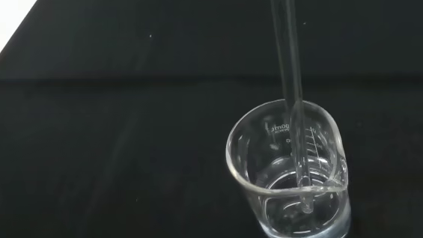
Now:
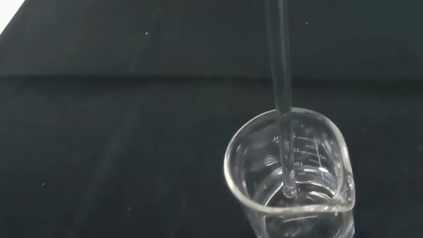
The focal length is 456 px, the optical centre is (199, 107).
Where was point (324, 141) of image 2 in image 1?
[319, 131]
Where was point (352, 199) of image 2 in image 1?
[345, 180]
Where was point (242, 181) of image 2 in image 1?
[245, 170]
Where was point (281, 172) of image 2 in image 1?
[280, 162]
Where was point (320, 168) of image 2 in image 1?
[317, 157]
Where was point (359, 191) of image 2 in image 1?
[355, 180]
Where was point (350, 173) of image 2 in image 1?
[343, 157]
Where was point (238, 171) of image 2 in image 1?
[240, 160]
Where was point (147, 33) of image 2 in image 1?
[150, 36]
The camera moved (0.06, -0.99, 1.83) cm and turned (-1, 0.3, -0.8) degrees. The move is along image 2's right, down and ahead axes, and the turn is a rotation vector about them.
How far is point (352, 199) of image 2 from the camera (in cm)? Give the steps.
In image 1: (345, 180)
Lens distortion: small
Without the rotation = (345, 180) rotated by (1, -0.3, 0.8) degrees = (341, 174)
Parallax in y = 174 - 199 = -25 px
Pixels from centre = 174 - 107 = 67 px
Depth = (focal length * move down - pixels from centre * move ahead) / parallax = (456 * (-0.99) - 67 * 1.83) / (-25) = (-451.44 - 122.61) / (-25) = -574.05 / (-25) = 23.0 cm
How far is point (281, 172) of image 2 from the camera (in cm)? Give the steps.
In image 1: (280, 162)
Lens distortion: small
Without the rotation = (280, 162) rotated by (1, -0.3, 0.8) degrees = (277, 155)
Parallax in y = 155 - 172 = -17 px
Pixels from centre = 155 - 107 = 48 px
Depth = (focal length * move down - pixels from centre * move ahead) / parallax = (456 * (-0.99) - 48 * 1.83) / (-17) = (-451.44 - 87.84) / (-17) = -539.28 / (-17) = 31.7 cm
